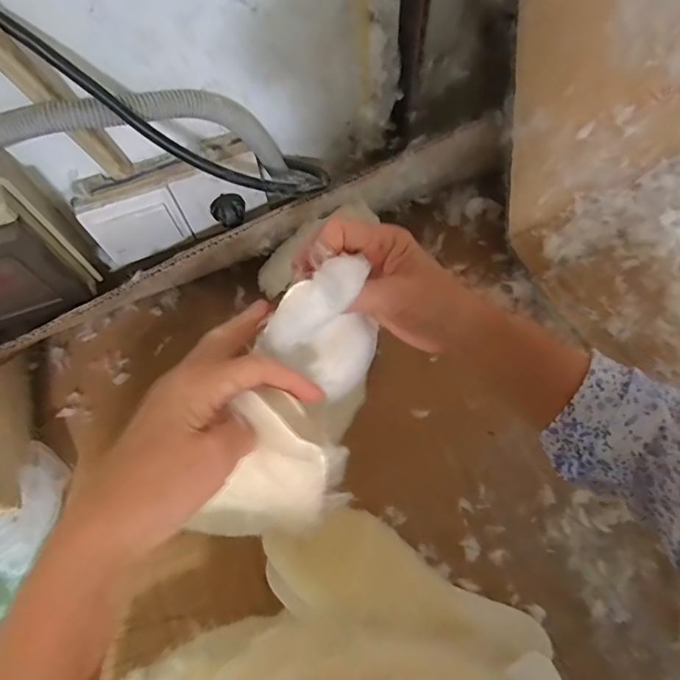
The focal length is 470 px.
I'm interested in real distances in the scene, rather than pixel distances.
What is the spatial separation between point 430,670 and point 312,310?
23.3cm

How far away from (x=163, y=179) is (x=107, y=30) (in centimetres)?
11.8

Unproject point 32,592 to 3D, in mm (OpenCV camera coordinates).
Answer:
(-119, 98, 183)

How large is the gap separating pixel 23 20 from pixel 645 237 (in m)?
0.58

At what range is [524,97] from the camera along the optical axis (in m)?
0.43

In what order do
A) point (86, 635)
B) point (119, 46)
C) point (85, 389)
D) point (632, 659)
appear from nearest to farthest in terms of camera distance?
point (86, 635), point (119, 46), point (632, 659), point (85, 389)

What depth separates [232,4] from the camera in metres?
0.37

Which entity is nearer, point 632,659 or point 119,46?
point 119,46

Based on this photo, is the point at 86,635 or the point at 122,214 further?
the point at 122,214

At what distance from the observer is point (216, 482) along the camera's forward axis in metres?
0.22

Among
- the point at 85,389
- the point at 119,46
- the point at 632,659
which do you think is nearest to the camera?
the point at 119,46

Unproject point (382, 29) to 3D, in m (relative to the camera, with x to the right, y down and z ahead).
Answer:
(0.035, -0.255, 0.390)

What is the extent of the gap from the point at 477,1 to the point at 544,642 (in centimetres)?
55.0

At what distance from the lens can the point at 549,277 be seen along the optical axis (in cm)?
51.7

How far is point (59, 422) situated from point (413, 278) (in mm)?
448

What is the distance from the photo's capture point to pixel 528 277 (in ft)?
1.73

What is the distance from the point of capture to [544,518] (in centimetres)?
45.4

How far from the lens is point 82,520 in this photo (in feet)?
0.66

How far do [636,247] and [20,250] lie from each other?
1.913 ft

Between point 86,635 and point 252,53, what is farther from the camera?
point 252,53

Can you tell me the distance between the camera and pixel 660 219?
50.5 cm

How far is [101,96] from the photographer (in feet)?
1.10

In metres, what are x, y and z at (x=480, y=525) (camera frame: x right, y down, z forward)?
(0.134, 0.177, 0.454)
